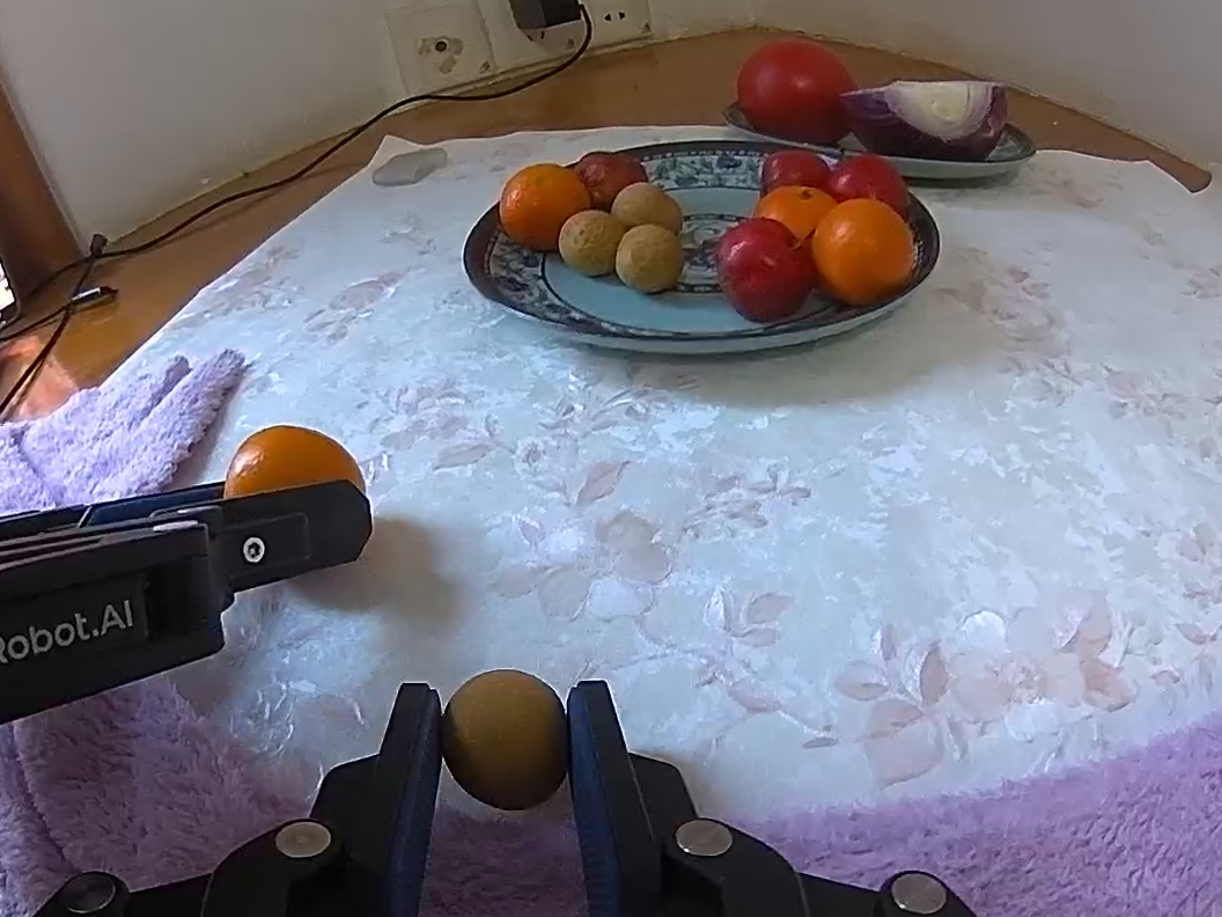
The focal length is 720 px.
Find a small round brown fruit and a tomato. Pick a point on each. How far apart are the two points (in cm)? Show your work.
Small round brown fruit: at (503, 736), depth: about 11.0 cm
Tomato: at (793, 89), depth: about 28.7 cm
Gap across the image: about 28.7 cm
Depth gap = 28.7 - 11.0 = 17.7 cm
Total distance = sqrt(gap across the image^2 + depth gap^2) = sqrt(28.7^2 + 17.7^2) = 33.7 cm
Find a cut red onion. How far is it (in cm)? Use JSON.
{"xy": [929, 115], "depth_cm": 22.6}
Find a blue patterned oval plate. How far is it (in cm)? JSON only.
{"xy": [692, 340], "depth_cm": 18.1}
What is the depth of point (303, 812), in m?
0.133
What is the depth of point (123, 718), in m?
0.130
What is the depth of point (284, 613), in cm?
17.3
